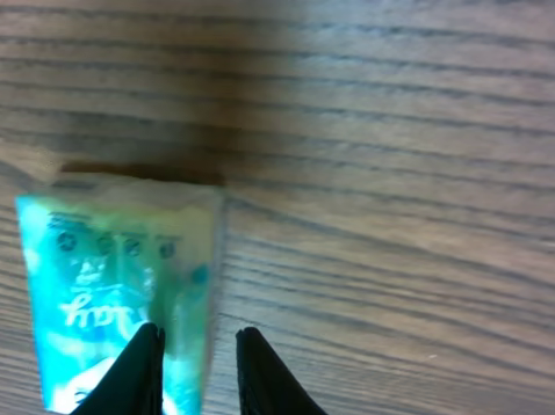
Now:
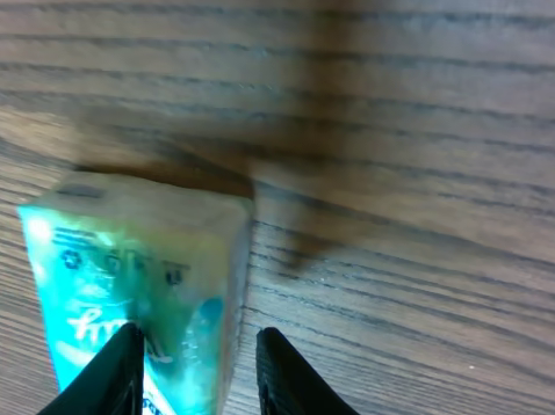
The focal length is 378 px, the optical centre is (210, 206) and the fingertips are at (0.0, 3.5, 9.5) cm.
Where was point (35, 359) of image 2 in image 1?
[31, 399]
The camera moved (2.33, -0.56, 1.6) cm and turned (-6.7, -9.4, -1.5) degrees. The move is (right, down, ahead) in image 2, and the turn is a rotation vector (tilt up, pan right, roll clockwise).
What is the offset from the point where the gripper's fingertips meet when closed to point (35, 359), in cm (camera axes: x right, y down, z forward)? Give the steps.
Same point in image 1: (31, 399)
Lens distortion: small
With the camera's turn undone = (31, 399) rotated by (6.7, 9.4, 1.5) degrees = (105, 333)
Shift in x = 105 - 35 = 70 px
Pixels from centre = 105 - 210 = -105 px
Depth = (focal length * move right - pixels from centre * move ahead) / shift = (378 * 2.33 - (-105) * 1.6) / 70 = (880.74 - (-168)) / 70 = 1048.74 / 70 = 15.0 cm
Right of the camera = (x - centre x) * depth / focal length = (35 - 210) * 15.0 / 378 = -6.9 cm
Down from the camera = (y - centre y) * depth / focal length = (359 - 206) * 15.0 / 378 = 6.1 cm
From the fingertips = (right, down, depth) - fingertips = (-6.9, 6.1, 15.0) - (0.0, 3.5, 9.5) = (-6.9, 2.6, 5.5) cm
Between the fingers? no
